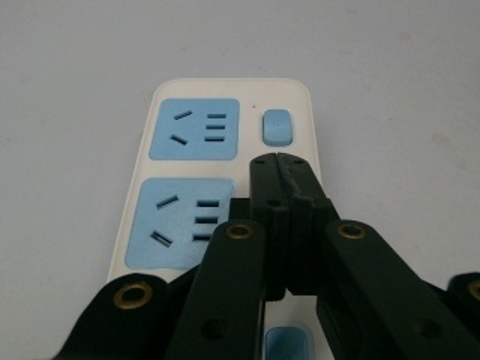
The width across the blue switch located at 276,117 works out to 1.1 cm.
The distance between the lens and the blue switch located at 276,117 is 13.2 cm.
